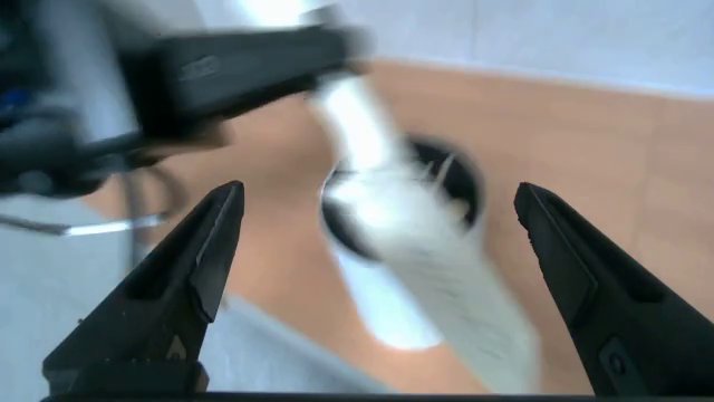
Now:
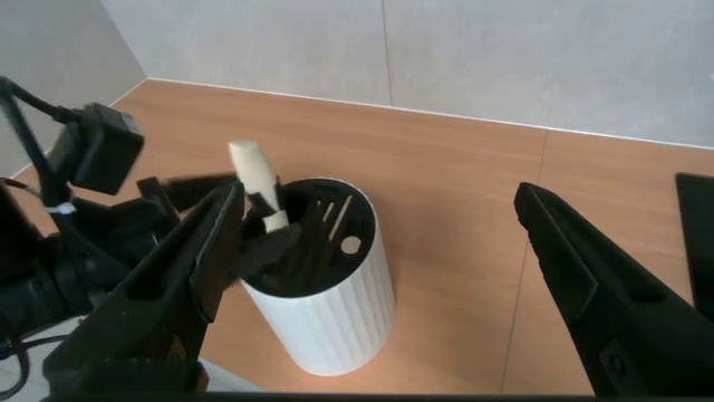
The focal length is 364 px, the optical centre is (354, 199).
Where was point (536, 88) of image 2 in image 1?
[651, 43]
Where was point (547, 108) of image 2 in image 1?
[661, 67]
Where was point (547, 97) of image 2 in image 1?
[664, 53]
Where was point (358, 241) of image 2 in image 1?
[460, 208]
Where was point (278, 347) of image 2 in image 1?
[351, 316]
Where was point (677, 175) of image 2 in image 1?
out of view
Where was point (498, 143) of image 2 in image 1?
[595, 108]
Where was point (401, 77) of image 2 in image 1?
[483, 33]
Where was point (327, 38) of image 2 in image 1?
out of view
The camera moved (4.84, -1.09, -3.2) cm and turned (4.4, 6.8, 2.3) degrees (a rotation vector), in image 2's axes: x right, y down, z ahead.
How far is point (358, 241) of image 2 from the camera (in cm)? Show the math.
Match in image 1: (460, 208)
Lens distortion: small
With the camera's turn undone = (460, 208) rotated by (-4.4, -6.8, -2.3) degrees = (416, 232)
Disparity in x = 416 - 358 = 58 px
Pixels from centre = 416 - 354 = 62 px
Depth = (focal length * move right - pixels from centre * move ahead) / disparity = (364 * 4.84 - 62 * (-3.2)) / 58 = (1761.76 - (-198.4)) / 58 = 1960.16 / 58 = 33.8 cm
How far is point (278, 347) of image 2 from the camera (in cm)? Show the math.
Match in image 1: (351, 316)
Lens distortion: small
With the camera's turn undone = (351, 316) rotated by (-4.4, -6.8, -2.3) degrees = (312, 350)
Disparity in x = 312 - 278 = 34 px
Pixels from centre = 312 - 354 = -42 px
Depth = (focal length * move right - pixels from centre * move ahead) / disparity = (364 * 4.84 - (-42) * (-3.2)) / 34 = (1761.76 - 134.4) / 34 = 1627.36 / 34 = 47.9 cm
